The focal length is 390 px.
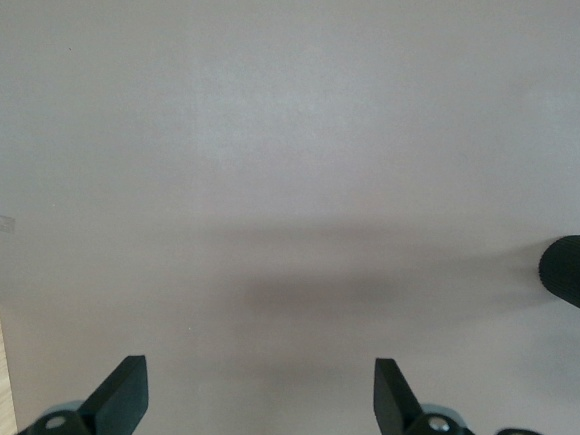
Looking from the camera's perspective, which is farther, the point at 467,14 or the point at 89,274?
the point at 89,274

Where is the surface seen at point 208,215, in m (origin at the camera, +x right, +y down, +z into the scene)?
(-0.115, -0.003, 0.548)

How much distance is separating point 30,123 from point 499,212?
0.667 metres

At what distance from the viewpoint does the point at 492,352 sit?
0.581 m

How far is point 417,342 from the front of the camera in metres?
0.578

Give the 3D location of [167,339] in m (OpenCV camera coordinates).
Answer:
(-0.184, 0.183, 0.575)

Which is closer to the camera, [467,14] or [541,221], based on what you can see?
[467,14]

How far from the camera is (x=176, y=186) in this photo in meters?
0.542

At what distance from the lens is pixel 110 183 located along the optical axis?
54.1 centimetres

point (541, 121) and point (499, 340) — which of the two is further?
point (499, 340)

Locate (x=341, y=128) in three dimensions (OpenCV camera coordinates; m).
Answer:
(0.070, -0.121, 0.531)

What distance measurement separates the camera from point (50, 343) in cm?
57.6

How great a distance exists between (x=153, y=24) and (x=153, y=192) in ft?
0.728

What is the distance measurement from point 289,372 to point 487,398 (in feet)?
1.024

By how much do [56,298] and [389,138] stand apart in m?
0.534

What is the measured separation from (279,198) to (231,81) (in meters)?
0.170

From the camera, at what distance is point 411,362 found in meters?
0.582

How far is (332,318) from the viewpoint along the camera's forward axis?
57.1 centimetres

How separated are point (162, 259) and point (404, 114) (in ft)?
1.300

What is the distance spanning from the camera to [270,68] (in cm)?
52.0

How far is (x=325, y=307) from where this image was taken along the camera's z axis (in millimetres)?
569
